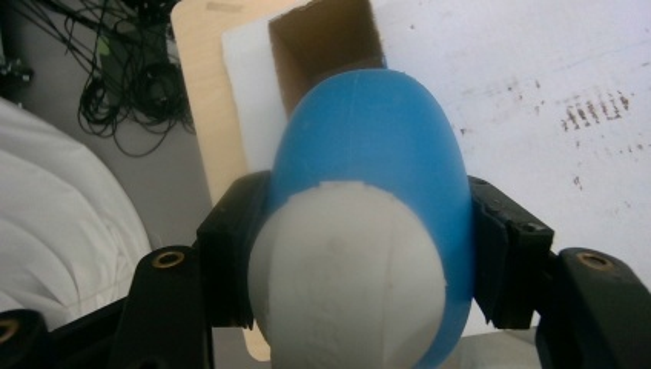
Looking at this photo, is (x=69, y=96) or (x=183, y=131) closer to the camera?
(x=183, y=131)

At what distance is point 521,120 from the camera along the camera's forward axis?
411 millimetres

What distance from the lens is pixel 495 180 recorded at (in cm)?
41.8

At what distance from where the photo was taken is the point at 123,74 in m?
1.301

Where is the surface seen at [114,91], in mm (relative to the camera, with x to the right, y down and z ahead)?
(-855, -377, 1337)

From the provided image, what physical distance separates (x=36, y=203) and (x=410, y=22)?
151.3cm

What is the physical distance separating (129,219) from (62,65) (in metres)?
0.776

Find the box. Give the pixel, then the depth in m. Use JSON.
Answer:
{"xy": [326, 46], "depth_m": 0.393}

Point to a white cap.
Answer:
(346,283)

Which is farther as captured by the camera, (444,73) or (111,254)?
(111,254)

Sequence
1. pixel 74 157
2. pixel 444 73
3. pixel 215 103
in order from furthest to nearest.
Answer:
pixel 74 157, pixel 215 103, pixel 444 73

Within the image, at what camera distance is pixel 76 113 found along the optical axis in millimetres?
1447

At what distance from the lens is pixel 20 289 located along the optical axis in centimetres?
131.8

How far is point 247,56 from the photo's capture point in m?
0.506

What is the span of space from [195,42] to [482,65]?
43.7cm

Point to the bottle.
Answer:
(375, 154)

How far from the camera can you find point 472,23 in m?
0.424

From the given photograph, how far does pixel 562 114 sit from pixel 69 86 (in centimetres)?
180.0

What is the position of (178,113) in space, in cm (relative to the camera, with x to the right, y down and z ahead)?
(-56.7, -27.7, 128.3)

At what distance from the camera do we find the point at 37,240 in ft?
4.293
